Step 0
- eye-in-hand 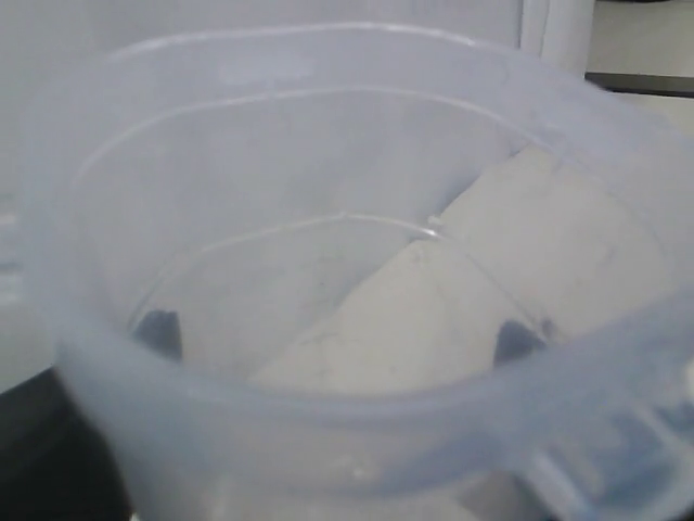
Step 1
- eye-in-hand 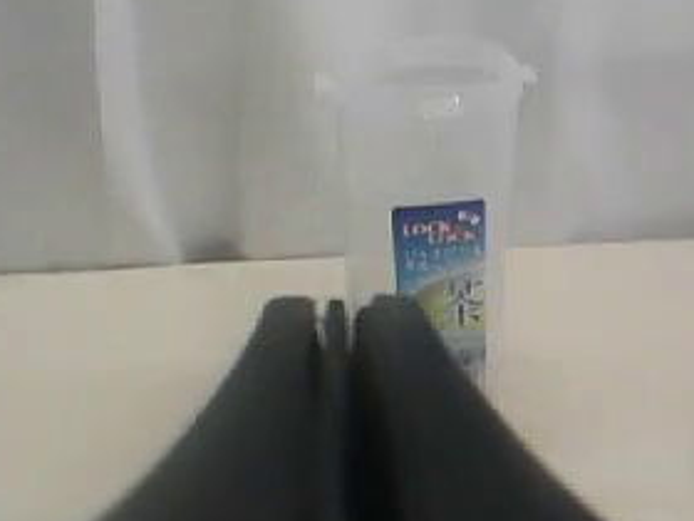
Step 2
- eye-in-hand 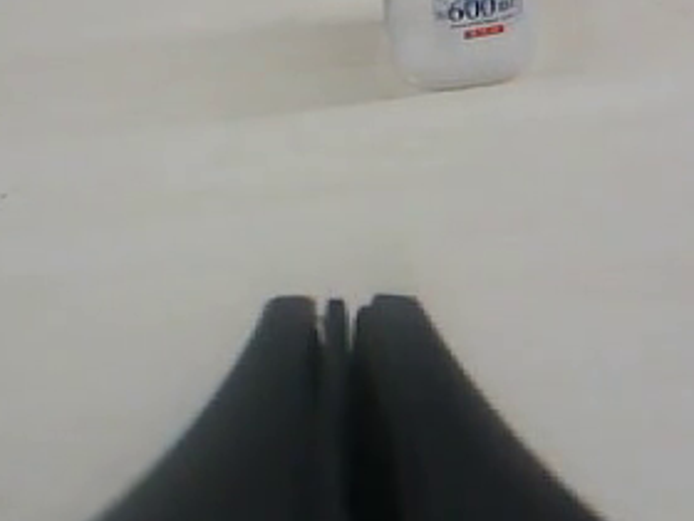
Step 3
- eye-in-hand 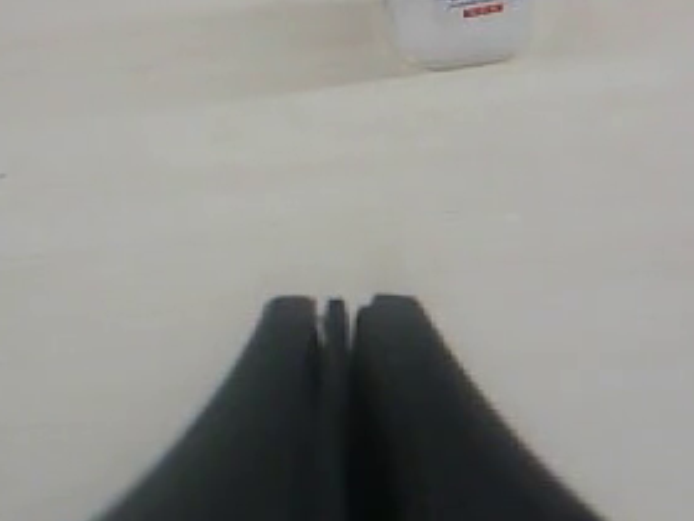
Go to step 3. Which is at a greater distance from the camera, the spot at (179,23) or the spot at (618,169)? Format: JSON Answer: {"answer": "spot at (179,23)"}
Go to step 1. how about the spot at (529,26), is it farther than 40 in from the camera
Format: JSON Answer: {"answer": false}
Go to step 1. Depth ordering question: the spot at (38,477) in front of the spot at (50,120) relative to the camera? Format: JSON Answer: {"answer": true}
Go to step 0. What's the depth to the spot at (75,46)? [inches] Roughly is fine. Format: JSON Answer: {"answer_in": 10}
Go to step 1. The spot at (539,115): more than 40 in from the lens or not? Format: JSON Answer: {"answer": false}
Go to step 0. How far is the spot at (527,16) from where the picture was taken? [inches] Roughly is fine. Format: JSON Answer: {"answer_in": 23}
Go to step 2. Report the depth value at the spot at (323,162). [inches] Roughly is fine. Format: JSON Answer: {"answer_in": 19}
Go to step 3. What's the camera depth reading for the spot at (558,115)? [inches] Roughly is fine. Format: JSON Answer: {"answer_in": 19}
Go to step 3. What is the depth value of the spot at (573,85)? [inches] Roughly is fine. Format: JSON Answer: {"answer_in": 19}
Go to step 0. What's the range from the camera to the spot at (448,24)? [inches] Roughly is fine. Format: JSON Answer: {"answer_in": 19}
